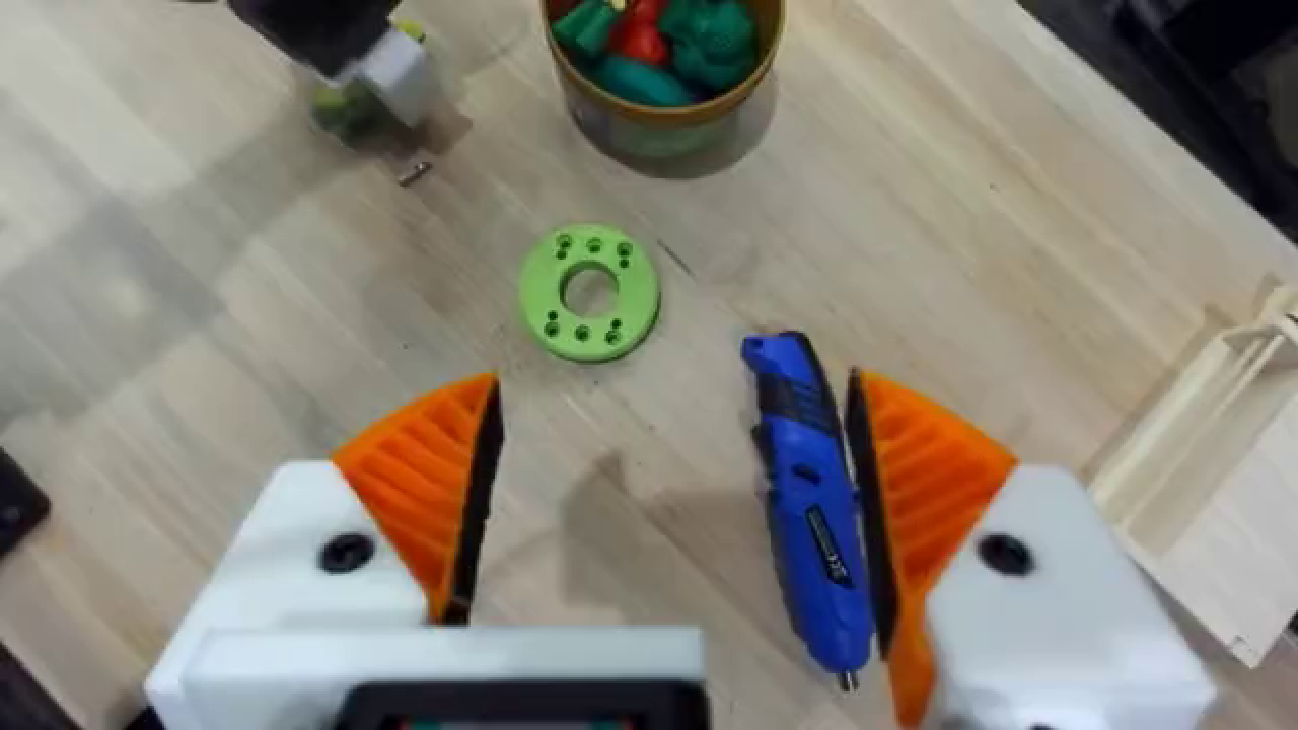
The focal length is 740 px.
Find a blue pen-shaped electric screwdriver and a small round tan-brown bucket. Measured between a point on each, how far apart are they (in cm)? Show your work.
Blue pen-shaped electric screwdriver: pixel (796, 434), depth ≈ 44.1 cm
Small round tan-brown bucket: pixel (637, 130), depth ≈ 43.3 cm
Offset across the image ≈ 20.2 cm
Depth offset = 44.1 - 43.3 = 0.8 cm
Distance = √(offset across the image² + depth offset²) = √(20.2² + 0.8²) = 20.2 cm
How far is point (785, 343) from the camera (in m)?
0.452
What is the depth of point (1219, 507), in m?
0.437
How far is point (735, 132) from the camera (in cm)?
51.2
